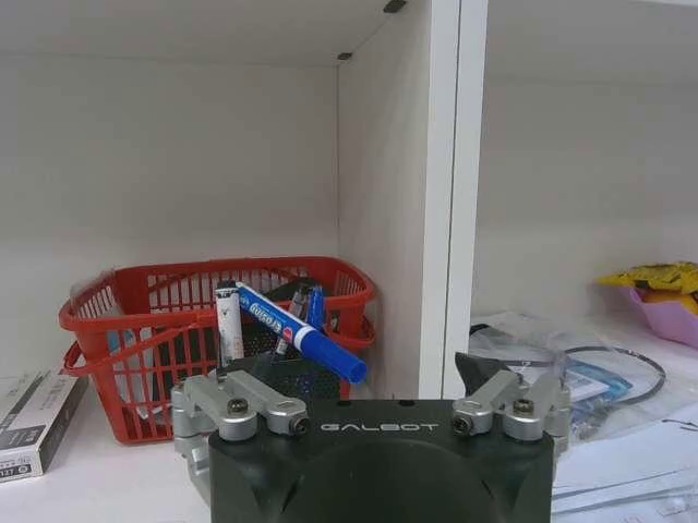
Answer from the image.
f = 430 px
The spot at pixel (661, 165): how much farther than the spot at pixel (159, 400) in meters?
0.288 meters.
What depth would a depth sensor at the camera report for the spot at pixel (675, 276) in meters?
0.529 meters.
Checking: how far is the spot at pixel (616, 109) from my camera right now in meters?
0.577 meters.
Estimate depth: the spot at pixel (610, 484). Use meters.
0.281 meters.
